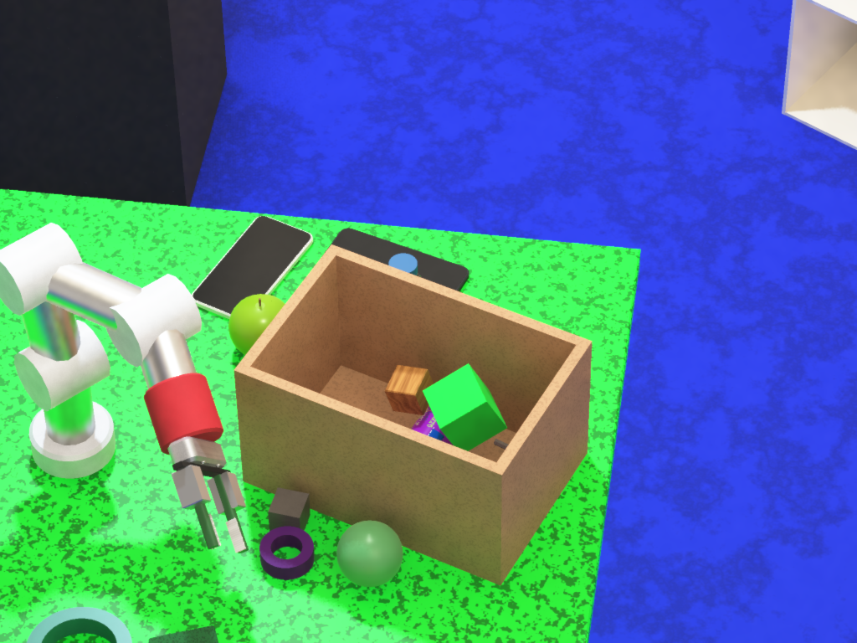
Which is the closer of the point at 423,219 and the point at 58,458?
the point at 58,458

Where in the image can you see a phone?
[252, 264]

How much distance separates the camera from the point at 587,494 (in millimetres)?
3183

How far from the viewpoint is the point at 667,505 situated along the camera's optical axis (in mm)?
3976

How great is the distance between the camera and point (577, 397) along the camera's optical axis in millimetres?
3121

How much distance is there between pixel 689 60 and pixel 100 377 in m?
1.66

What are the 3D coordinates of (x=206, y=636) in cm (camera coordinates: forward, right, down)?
(302.0, -21.8, 30.9)

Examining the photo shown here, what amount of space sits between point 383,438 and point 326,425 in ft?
0.22

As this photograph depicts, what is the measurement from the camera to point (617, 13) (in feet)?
15.24

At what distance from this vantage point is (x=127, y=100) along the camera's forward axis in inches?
165.55

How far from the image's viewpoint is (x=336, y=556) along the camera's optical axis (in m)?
3.09

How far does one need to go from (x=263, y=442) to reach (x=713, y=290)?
49.21 inches

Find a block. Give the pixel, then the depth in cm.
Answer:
(289, 509), 312.9 cm

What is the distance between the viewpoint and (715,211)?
434.9 centimetres

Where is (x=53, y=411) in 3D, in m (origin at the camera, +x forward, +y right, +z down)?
(3.156, -0.383, 0.092)

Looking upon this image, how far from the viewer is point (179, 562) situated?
312.6 cm

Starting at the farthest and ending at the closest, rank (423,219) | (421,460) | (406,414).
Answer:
(423,219) > (406,414) > (421,460)

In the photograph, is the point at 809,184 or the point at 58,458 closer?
the point at 58,458

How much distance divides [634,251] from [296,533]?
555 mm
